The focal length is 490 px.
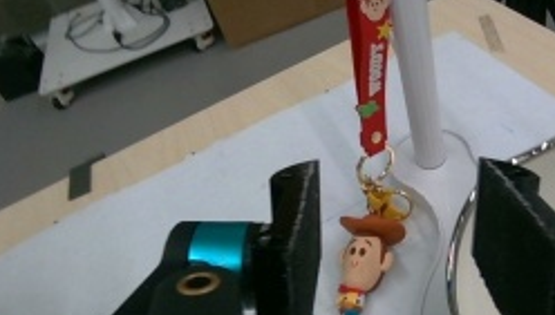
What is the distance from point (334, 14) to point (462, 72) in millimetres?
1540

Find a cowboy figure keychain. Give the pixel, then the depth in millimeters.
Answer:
(363, 260), 271 millimeters

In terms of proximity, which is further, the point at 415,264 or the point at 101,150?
the point at 101,150

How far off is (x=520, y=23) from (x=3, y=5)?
8.306ft

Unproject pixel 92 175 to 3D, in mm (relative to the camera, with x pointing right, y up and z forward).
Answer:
(-171, -18, 488)

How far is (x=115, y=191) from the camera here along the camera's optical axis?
17.95 inches

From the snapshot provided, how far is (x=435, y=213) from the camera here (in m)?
0.30

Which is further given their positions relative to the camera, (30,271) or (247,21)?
(247,21)

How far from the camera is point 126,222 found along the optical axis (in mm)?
398

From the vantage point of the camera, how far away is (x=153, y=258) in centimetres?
36.1

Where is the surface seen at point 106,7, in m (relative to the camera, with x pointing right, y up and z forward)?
(-0.663, 0.589, 2.067)

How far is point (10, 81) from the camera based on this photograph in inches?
82.75

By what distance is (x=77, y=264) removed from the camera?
0.38 m

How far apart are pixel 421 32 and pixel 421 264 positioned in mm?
134

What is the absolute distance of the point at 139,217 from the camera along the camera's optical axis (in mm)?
397

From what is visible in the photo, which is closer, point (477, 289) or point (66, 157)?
point (477, 289)

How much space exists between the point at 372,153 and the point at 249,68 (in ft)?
4.96

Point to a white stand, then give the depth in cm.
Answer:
(412, 39), 25.3 cm

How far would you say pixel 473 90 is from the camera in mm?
370
